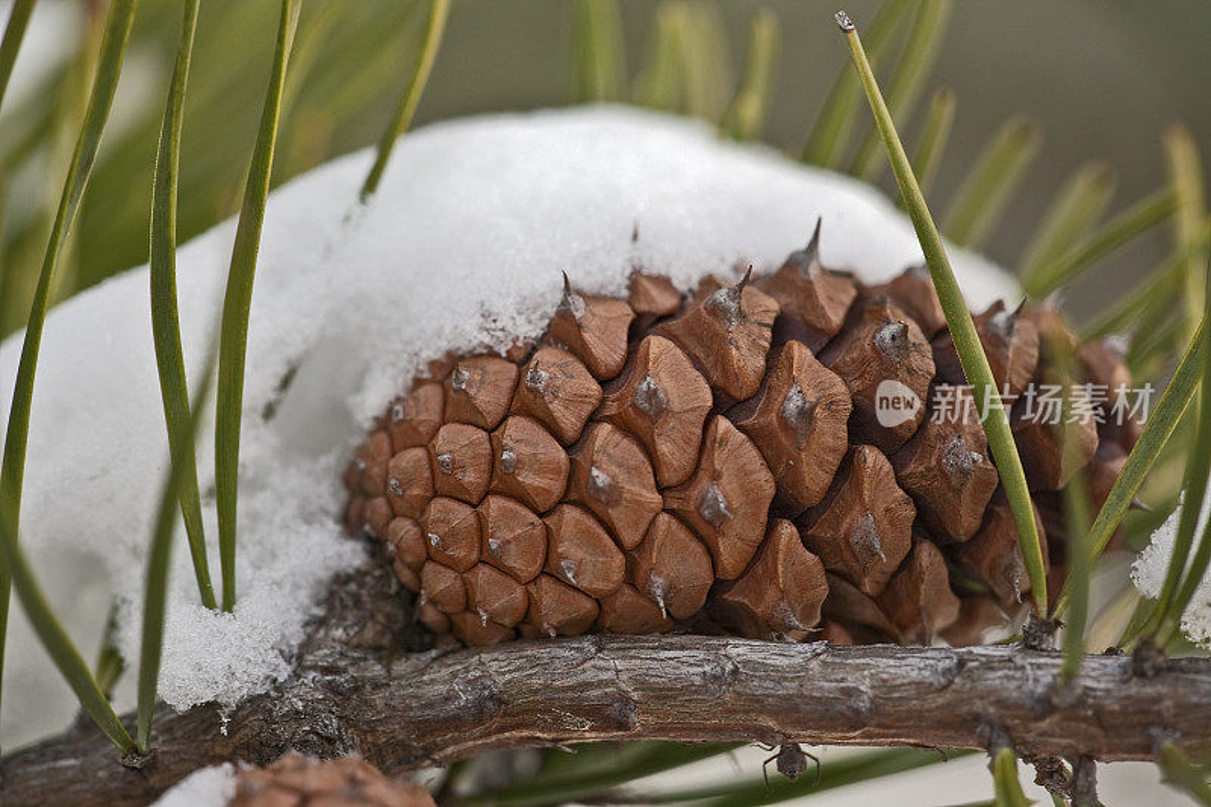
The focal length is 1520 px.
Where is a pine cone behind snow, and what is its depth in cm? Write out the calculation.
Position in the image: (721, 468)
Edge pixels: (351, 492), (1133, 438)
Span in the image = sqrt((1133 - 351)^2 + (492 - 438)^2) = 784 px
True span: about 5.2 cm
Depth = focal length * true span / span in the image = 1520 * 5.2 / 784 = 10.1 cm
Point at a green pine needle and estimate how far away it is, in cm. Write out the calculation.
Position in the image: (960, 330)
Edge pixels: (842, 12), (1046, 603)
Span in the image = sqrt((1046 - 842)^2 + (603 - 12)^2) = 625 px
True span: about 3.7 cm
Depth = focal length * true span / span in the image = 1520 * 3.7 / 625 = 9.0 cm
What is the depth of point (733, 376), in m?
0.10
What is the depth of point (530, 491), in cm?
10.0
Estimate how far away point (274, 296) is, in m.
0.11
